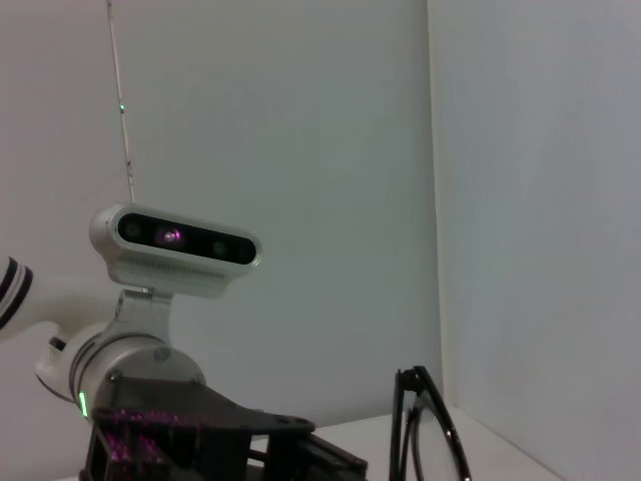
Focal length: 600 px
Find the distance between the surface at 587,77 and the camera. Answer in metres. 0.519 m, roughly.
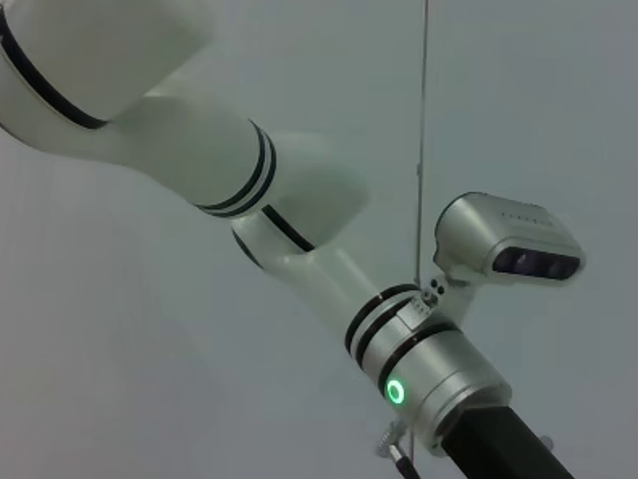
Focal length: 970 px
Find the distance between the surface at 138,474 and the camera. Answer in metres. 0.826 m, roughly.
